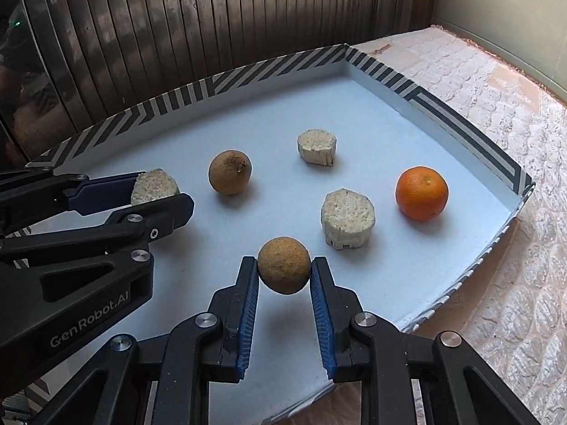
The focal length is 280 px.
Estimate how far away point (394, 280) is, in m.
0.14
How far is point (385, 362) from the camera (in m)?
0.06
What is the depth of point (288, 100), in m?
0.25
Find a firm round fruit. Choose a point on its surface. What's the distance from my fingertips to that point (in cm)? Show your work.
Where the fingertips would meet: at (280, 272), depth ≈ 12.9 cm
Firm round fruit: at (284, 264), depth ≈ 11.0 cm
Forward = object depth - fingertip depth = 11.0 - 12.9 = -1.9 cm
Right of the fingertips ≈ 0.1 cm
Down from the fingertips ≈ -0.9 cm
Distance = √(forward² + right² + down²) = √((-1.9)² + 0.1² + (-0.9)²) = 2.1 cm
